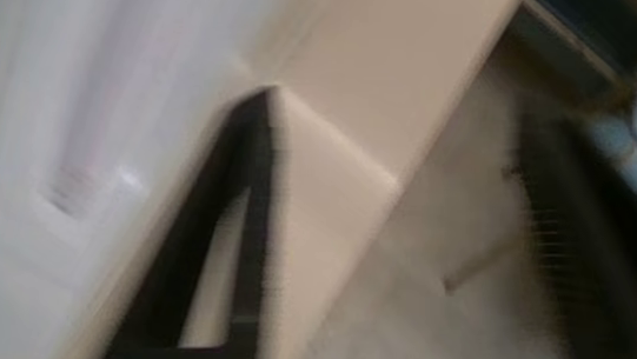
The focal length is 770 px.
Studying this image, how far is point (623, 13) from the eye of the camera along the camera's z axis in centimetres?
184.3

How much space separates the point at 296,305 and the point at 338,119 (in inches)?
6.10

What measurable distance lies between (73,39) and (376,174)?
395 mm

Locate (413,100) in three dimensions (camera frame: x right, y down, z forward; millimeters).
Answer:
(76, -64, 606)

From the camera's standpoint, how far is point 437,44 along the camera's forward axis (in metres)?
0.662

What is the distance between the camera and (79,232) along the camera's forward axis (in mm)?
212

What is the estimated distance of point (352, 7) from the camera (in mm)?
633

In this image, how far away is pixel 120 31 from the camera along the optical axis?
0.496ft

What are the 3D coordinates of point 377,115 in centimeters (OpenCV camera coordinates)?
(4.5, -4.9, 57.5)

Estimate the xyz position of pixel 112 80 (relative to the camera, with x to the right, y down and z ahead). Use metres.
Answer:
(-0.044, -0.021, 0.164)

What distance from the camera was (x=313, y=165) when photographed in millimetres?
519

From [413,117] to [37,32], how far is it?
0.456m

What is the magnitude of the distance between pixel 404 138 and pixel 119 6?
0.443 m

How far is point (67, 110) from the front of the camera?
175mm

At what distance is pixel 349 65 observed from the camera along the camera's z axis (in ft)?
1.933

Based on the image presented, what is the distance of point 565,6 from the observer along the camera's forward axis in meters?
1.890

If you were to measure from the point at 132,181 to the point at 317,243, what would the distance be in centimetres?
29.5
